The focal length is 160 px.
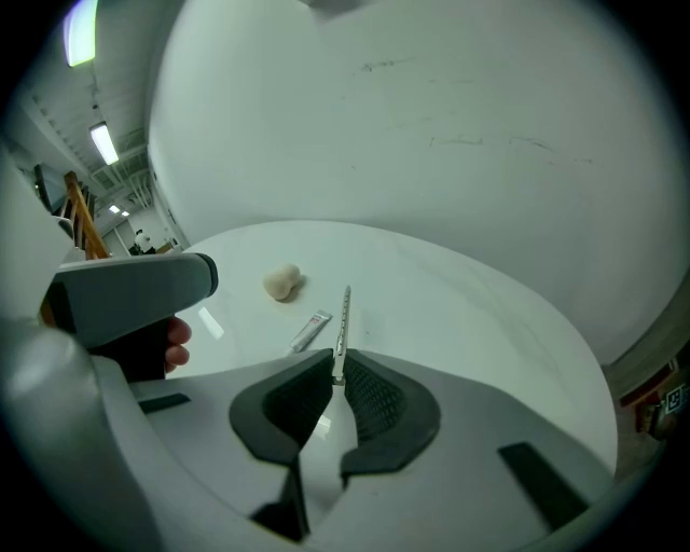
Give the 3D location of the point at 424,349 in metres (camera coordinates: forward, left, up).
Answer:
(0.149, -0.082, -0.077)

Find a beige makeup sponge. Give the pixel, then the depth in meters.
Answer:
[283,283], 0.211 meters

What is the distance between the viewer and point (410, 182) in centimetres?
27.9

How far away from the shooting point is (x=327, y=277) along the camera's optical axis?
25.4 cm

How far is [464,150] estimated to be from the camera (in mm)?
196

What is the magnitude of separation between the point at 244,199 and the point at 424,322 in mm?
754

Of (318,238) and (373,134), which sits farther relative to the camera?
(318,238)

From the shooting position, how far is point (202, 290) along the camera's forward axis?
0.069 metres

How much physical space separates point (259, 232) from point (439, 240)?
51.2cm

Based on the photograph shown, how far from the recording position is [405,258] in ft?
0.844

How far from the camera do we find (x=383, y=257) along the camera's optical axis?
0.884ft

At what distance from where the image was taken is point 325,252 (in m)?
0.311

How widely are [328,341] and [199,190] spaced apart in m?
1.239

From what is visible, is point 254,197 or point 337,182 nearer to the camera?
point 337,182

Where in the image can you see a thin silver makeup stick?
(344,319)

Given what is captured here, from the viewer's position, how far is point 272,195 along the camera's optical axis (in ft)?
1.612

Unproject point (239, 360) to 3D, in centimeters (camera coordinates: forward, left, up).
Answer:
(16.7, 12.7, -10.6)

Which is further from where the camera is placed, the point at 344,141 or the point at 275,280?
the point at 344,141

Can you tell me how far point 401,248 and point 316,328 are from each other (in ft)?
0.646

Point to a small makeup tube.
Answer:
(311,331)
